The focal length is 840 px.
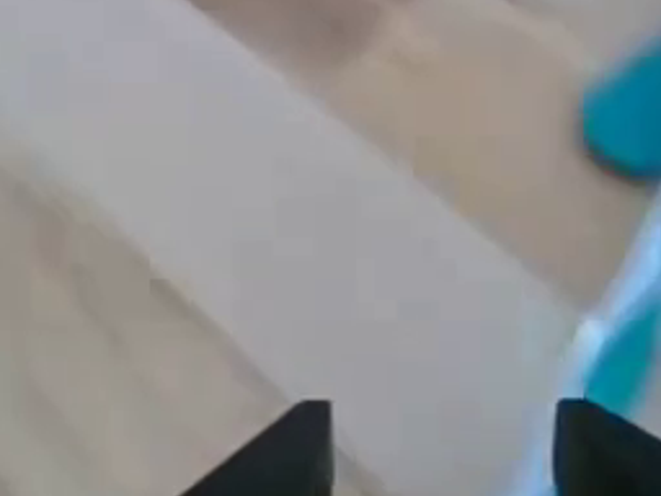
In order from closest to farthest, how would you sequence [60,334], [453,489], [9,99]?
1. [453,489]
2. [60,334]
3. [9,99]

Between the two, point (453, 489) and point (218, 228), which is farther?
point (218, 228)

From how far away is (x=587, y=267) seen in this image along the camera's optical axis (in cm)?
13.6

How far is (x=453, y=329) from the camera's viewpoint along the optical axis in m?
0.138

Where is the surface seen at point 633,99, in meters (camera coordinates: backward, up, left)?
(-0.143, 0.025, -0.052)

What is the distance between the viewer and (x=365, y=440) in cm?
13.5

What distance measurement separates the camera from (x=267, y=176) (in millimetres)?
157

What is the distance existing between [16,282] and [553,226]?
0.328 ft

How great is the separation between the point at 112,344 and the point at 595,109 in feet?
0.311

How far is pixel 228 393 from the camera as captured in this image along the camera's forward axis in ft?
0.471

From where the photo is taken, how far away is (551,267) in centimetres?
13.8

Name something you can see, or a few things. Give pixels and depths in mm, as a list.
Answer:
- striped handle (615, 365): 125 mm

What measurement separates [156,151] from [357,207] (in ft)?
0.140

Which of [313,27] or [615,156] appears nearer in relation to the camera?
[615,156]

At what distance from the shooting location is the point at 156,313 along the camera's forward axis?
0.499 ft

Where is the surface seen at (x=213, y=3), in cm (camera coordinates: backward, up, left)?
(-17.4, 4.9, 2.4)

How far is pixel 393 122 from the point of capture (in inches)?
6.08

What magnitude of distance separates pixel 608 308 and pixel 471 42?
0.188 feet
